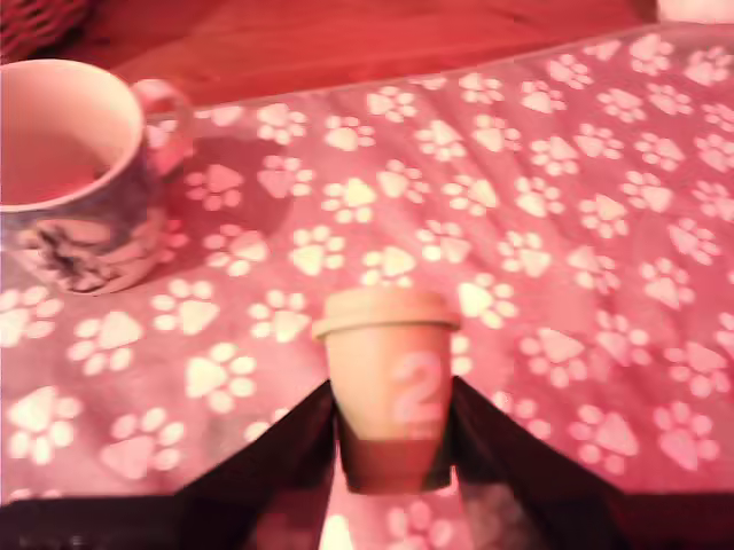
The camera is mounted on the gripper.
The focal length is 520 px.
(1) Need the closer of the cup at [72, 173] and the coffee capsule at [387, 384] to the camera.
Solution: the coffee capsule
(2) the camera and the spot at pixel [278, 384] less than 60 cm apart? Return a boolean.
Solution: true
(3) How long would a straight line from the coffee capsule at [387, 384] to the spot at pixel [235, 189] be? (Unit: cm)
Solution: 22.5 cm
